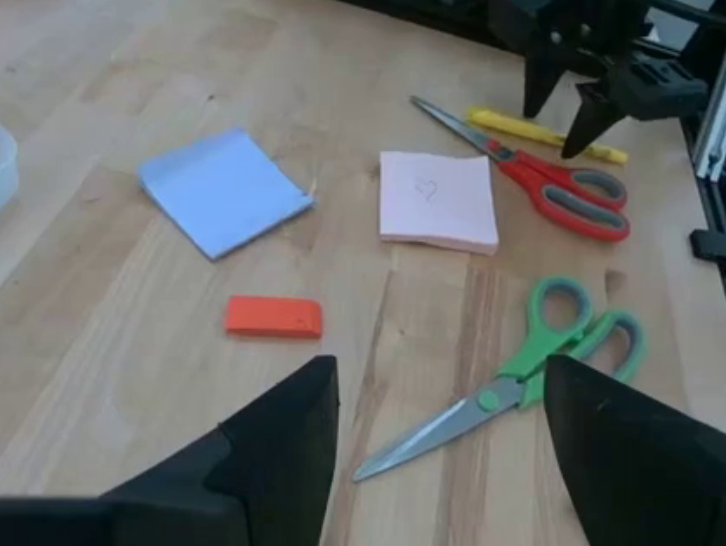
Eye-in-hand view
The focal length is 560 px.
Q: To get the blue notepad located at (217,185) to the horizontal middle of the wrist-camera image, which way does it need to be moved sideways?
A: right
Q: Taking the blue notepad located at (217,185) as reference, does the pink notepad located at (436,195) lie to the right or left of it in the picture?
A: right
Q: Across the image, toward the green scissors, which way does the blue notepad located at (217,185) need to go? Left or right?
A: right
Q: Relative to the orange eraser, which way is the green scissors in the photo: right or left?
A: right
Q: If someone slid the green scissors over to the pink notepad located at (436,195), would it travel up or down in the frame?
A: up
